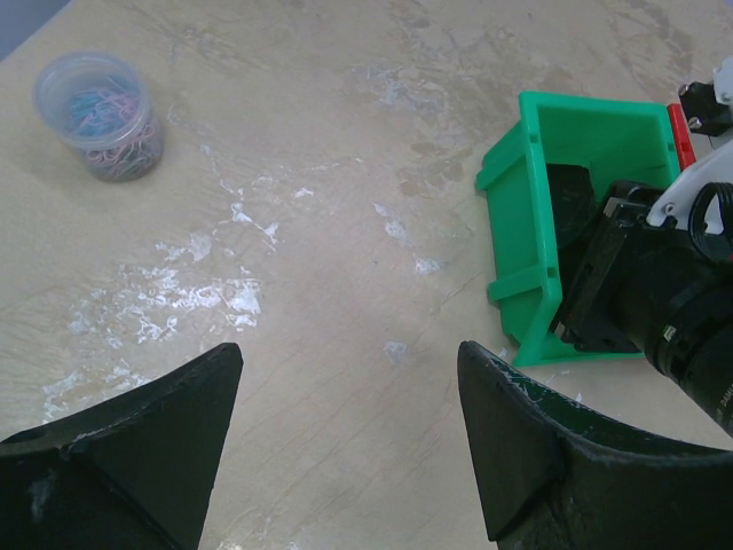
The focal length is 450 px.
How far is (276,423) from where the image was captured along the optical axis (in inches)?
11.49

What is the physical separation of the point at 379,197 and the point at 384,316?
91 millimetres

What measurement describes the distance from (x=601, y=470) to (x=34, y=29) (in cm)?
42.4

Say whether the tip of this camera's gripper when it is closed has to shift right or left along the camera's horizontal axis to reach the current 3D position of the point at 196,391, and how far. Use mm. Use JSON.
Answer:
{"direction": "left", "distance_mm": 35}

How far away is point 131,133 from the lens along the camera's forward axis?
0.867ft

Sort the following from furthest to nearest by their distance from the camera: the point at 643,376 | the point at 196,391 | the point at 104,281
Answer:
the point at 643,376, the point at 104,281, the point at 196,391

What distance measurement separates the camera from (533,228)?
0.952 feet

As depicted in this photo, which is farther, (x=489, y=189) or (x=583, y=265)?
(x=489, y=189)

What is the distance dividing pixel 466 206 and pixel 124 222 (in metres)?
0.250

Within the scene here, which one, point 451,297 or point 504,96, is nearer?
point 451,297

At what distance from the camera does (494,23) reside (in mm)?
402

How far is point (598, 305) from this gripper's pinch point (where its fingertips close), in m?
0.165

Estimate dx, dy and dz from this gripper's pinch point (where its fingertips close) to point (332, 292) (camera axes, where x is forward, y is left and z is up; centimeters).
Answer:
(17.0, 2.0, 1.5)

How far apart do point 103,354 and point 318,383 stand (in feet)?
0.451

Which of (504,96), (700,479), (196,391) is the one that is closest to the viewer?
(700,479)

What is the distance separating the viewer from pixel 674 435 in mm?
354

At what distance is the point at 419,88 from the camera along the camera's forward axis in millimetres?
370

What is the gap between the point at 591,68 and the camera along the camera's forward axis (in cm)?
41.7

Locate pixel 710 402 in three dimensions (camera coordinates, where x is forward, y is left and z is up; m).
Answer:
(0.186, -0.143, -0.052)

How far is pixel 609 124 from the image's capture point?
1.081 ft

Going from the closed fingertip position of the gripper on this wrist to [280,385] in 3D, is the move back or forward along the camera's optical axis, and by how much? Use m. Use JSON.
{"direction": "forward", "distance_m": 0.149}

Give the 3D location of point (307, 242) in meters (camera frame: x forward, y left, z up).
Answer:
(0.322, 0.047, 0.026)

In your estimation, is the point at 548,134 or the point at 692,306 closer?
the point at 692,306

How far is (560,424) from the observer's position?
8.0 cm

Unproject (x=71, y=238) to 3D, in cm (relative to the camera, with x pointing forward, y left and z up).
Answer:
(28.8, 19.7, 2.6)

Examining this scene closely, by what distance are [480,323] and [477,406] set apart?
222 millimetres

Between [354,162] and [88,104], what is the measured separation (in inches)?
6.99
